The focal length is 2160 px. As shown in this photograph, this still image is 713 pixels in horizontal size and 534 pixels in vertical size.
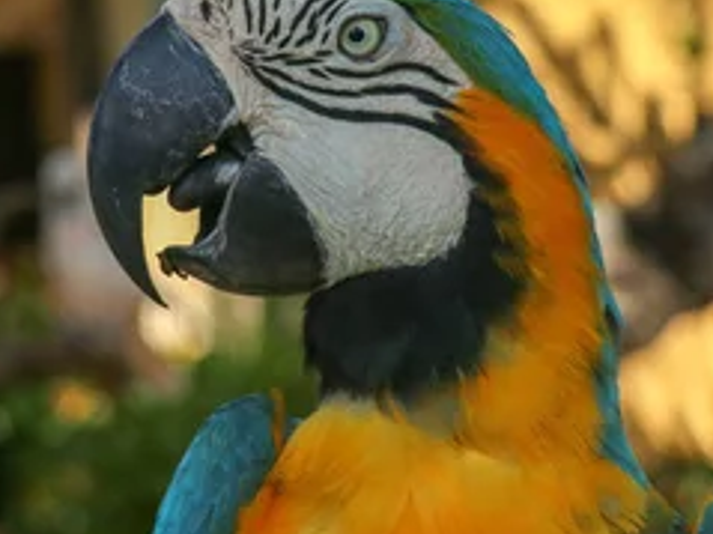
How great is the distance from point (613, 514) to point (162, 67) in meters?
0.45

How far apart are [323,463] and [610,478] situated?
0.20 meters

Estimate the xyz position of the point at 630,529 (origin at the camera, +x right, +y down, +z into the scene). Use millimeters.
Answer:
(194, 186, 1558)

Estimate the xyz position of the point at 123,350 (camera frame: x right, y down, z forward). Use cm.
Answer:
(-46, 16, 424)

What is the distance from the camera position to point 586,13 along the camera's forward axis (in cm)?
569

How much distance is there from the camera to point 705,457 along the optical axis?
5.42 metres

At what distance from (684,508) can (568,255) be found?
0.27m

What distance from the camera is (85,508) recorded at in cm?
467

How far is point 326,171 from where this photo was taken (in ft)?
4.73

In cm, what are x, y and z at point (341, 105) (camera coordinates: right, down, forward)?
(-1, -11, 146)

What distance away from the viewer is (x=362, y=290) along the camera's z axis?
4.91ft

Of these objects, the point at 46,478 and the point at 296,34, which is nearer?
the point at 296,34

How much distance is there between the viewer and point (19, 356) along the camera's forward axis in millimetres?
4042

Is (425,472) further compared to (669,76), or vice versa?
(669,76)

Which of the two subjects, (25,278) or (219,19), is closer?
(219,19)

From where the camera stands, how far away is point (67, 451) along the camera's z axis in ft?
15.7

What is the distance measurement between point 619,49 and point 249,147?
4363mm

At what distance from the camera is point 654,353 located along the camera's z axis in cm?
573

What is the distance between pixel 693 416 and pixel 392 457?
4.39 metres

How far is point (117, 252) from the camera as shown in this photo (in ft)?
4.75

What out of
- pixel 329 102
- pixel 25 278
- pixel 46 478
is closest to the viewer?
pixel 329 102

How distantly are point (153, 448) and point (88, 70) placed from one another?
245 cm

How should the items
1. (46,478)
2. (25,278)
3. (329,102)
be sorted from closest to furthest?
(329,102), (46,478), (25,278)
